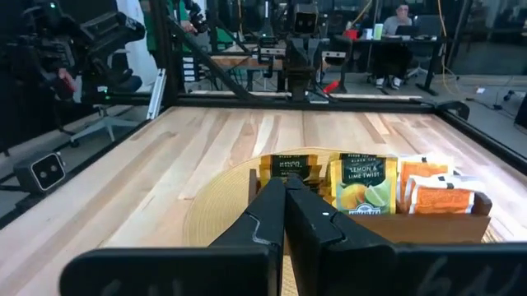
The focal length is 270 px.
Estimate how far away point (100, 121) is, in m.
2.834
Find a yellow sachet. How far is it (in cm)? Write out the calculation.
Position in the image: (363, 178)
Edges: (331, 185), (396, 185)
Size in the image = 396 - 331 = 65 px
Physical size: about 6.5 cm
Depth = focal length * physical size / size in the image = 270 * 6.5 / 65 = 27.0 cm
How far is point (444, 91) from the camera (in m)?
3.764
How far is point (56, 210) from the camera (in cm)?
35.2
